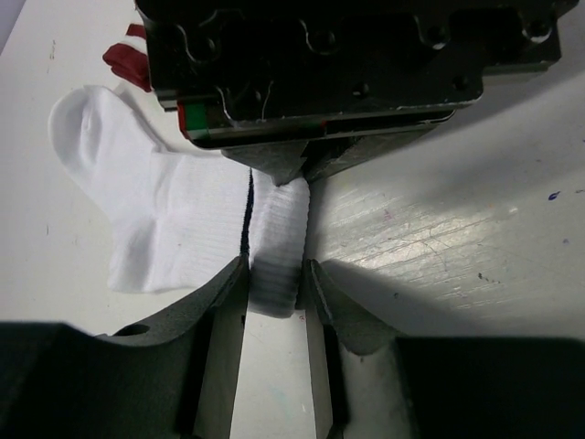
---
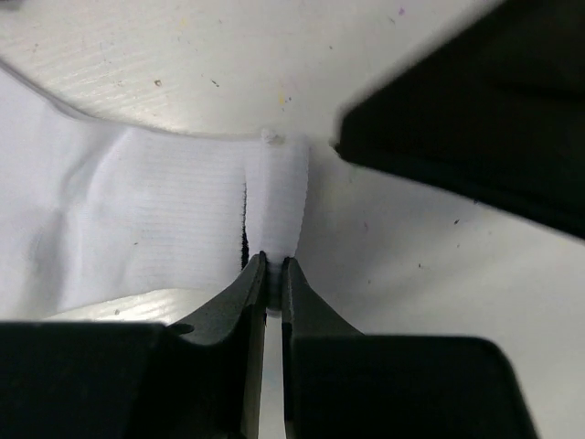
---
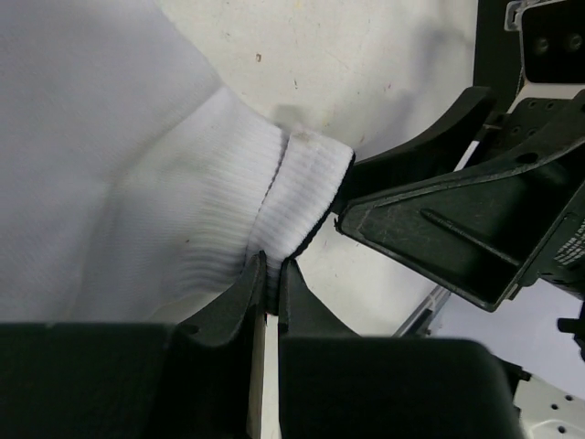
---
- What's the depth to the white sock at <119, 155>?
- Approximately 97 millimeters
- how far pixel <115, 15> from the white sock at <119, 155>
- Approximately 35 millimeters
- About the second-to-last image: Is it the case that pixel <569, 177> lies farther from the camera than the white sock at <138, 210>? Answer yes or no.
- No
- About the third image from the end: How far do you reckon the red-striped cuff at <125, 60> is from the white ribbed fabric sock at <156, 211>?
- Approximately 111 millimeters
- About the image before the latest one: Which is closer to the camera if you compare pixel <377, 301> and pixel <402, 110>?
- Pixel <402, 110>
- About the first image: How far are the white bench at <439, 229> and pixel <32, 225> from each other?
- Approximately 451 millimeters
